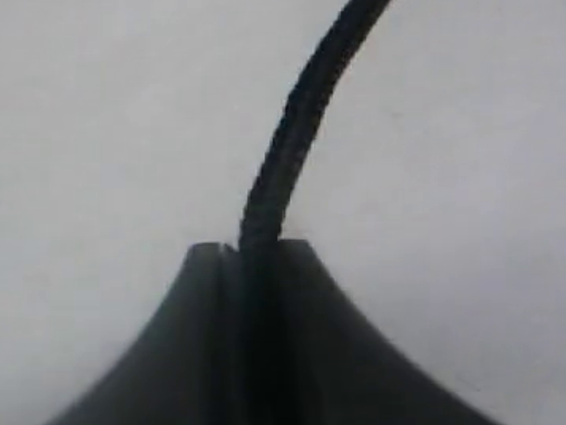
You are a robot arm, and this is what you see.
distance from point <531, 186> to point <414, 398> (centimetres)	17
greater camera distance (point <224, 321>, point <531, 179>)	point <531, 179>
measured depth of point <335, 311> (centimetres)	9
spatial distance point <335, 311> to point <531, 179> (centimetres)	16
